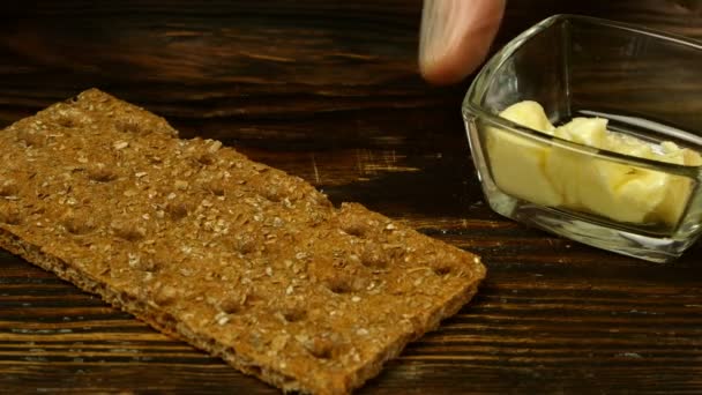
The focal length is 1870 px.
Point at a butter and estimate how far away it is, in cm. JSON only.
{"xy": [588, 170], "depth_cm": 47.0}
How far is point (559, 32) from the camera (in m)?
0.54
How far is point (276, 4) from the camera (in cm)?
59.9
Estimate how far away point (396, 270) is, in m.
0.46
